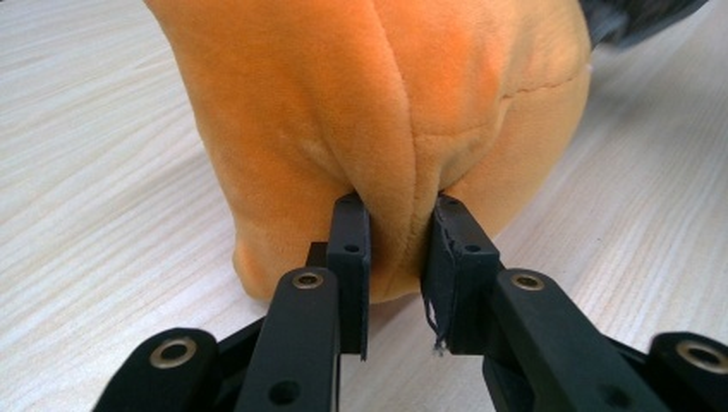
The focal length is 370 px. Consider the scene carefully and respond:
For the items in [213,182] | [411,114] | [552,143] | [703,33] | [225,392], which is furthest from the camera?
[703,33]

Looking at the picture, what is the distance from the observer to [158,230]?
0.160 metres

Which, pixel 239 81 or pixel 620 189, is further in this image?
pixel 620 189

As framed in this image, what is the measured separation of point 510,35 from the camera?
9.8 cm

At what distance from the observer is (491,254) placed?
2.90 inches

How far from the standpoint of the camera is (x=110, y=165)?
7.25 inches

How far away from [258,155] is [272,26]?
3.1 cm

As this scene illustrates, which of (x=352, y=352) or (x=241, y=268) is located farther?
(x=241, y=268)

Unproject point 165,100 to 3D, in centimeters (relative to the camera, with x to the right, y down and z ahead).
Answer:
(-11.7, -6.2, 21.8)

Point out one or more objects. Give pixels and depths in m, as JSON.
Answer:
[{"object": "orange plush cushion", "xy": [387, 112], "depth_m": 0.079}]

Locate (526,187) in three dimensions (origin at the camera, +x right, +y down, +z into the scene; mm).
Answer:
(51, -6, 116)

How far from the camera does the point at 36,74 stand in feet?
0.765

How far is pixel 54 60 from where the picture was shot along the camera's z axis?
24.4cm

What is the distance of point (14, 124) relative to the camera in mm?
203

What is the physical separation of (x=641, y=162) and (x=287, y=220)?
0.190 m

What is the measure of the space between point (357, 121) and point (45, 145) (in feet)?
0.652

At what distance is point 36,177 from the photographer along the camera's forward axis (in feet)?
0.586

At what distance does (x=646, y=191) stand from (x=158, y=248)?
0.738ft
